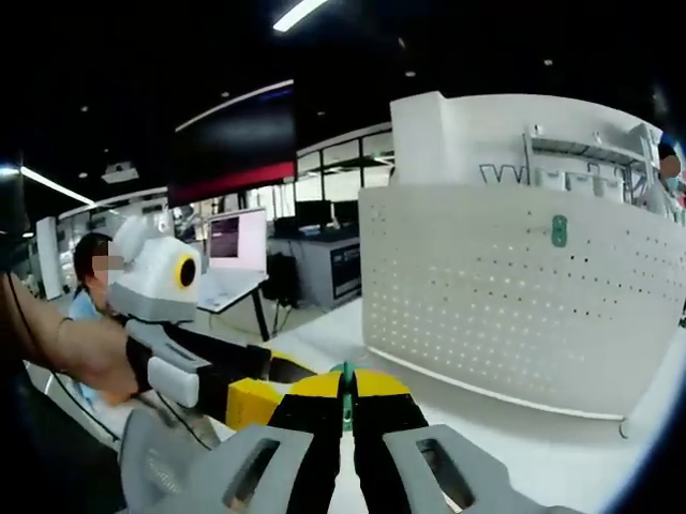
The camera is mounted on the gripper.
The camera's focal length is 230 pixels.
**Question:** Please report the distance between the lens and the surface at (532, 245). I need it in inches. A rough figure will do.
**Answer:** 10

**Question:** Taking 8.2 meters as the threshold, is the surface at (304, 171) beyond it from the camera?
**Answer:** no

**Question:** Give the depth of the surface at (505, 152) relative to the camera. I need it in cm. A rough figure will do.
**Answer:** 190

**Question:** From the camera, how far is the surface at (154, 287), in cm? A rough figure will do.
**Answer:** 11

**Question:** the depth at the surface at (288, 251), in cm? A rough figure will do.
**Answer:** 269

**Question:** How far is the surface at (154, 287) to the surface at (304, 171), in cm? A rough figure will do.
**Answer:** 527

